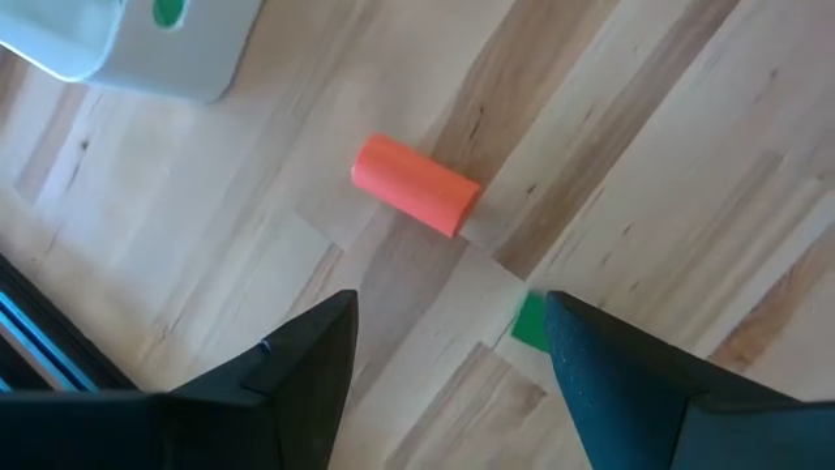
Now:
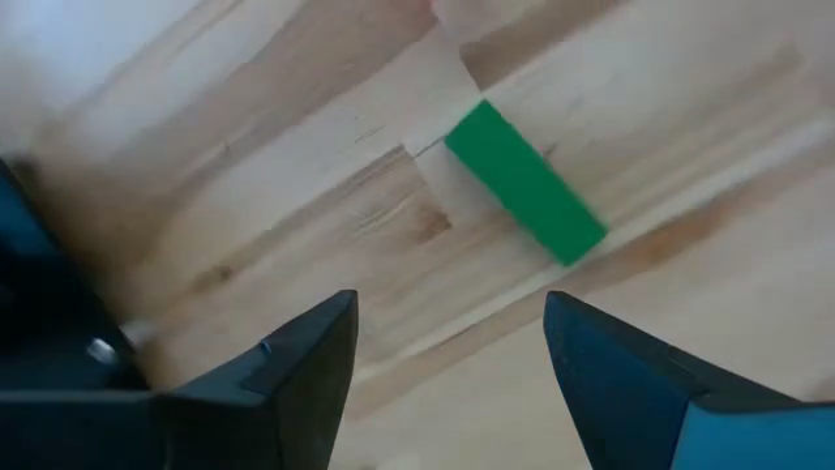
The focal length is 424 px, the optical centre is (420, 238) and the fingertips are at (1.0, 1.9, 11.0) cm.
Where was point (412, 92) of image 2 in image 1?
[471, 300]
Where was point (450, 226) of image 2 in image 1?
[545, 393]
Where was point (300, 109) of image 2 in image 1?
[392, 344]
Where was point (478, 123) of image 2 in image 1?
[532, 310]
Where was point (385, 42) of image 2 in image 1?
[436, 272]
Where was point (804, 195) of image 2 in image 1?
out of view
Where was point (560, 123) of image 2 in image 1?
[598, 279]
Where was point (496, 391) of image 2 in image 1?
out of view
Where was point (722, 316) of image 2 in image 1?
out of view
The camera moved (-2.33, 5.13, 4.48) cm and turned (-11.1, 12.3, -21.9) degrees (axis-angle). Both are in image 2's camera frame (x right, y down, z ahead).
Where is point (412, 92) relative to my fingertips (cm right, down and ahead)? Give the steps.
Same point in image 1: (471, 300)
Lens distortion: small
Corrected for the turn = (471, 300) rotated by (11.1, -12.3, 21.9) degrees = (370, 216)
Disparity in y = 216 - 92 = 124 px
Pixels from centre = 216 - 238 = -22 px
Depth = (focal length * move down - pixels from centre * move ahead) / disparity = (424 * 5.13 - (-22) * 4.48) / 124 = (2175.12 - (-98.56)) / 124 = 2273.68 / 124 = 18.3 cm
Right of the camera = (x - centre x) * depth / focal length = (412 - 420) * 18.3 / 424 = -0.3 cm
Down from the camera = (y - centre y) * depth / focal length = (92 - 238) * 18.3 / 424 = -6.3 cm
Offset = (right, down, depth) - fingertips = (-0.3, -6.3, 18.3) - (1.0, 1.9, 11.0) = (-1.3, -8.2, 7.3) cm
Is that point where the fingertips would close? no
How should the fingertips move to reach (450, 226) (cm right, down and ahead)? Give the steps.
Same point in image 1: (545, 393)
Lens distortion: small
Corrected for the turn = (545, 393) rotated by (11.1, -12.3, 21.9) degrees = (402, 320)
Disparity in y = 320 - 226 = 94 px
Pixels from centre = 320 - 238 = 82 px
Depth = (focal length * move down - pixels from centre * move ahead) / disparity = (424 * 5.13 - 82 * 4.48) / 94 = (2175.12 - 367.36) / 94 = 1807.76 / 94 = 19.2 cm
Right of the camera = (x - centre x) * depth / focal length = (450 - 420) * 19.2 / 424 = 1.4 cm
Down from the camera = (y - centre y) * depth / focal length = (226 - 238) * 19.2 / 424 = -0.5 cm
Offset = (right, down, depth) - fingertips = (1.4, -0.5, 19.2) - (1.0, 1.9, 11.0) = (0.4, -2.4, 8.2) cm
Is that point where the fingertips would close? no
